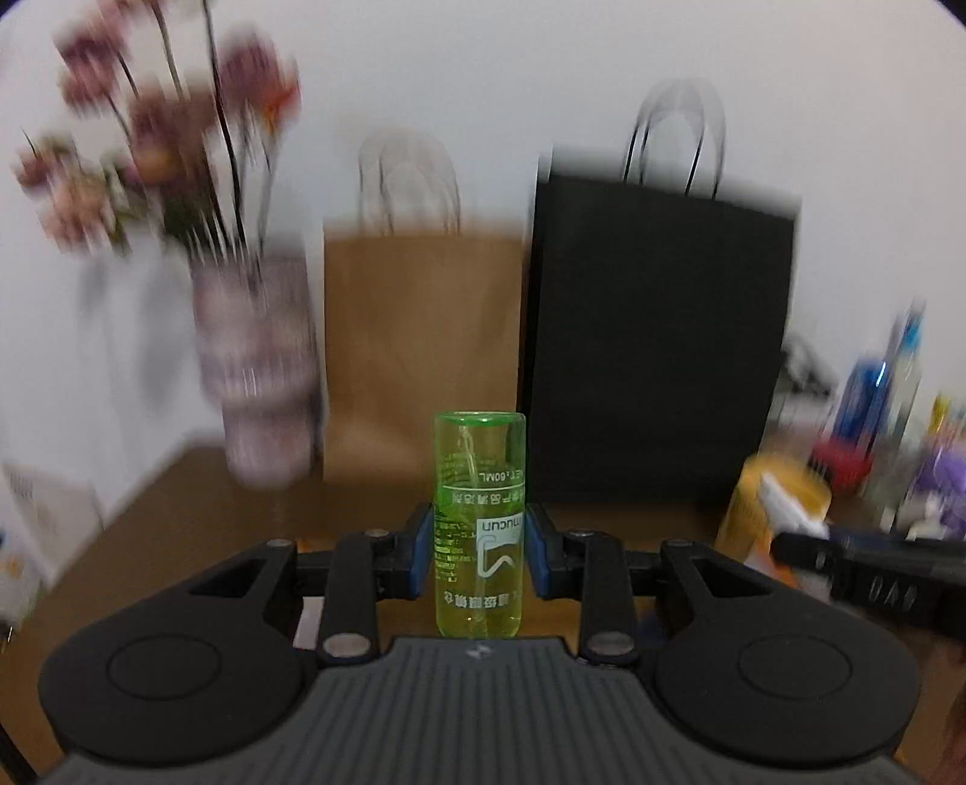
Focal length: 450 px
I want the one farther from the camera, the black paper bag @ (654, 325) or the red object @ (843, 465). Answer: the red object
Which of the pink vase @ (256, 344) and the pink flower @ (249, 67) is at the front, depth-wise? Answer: the pink flower
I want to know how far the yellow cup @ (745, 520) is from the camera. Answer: 33.5 cm
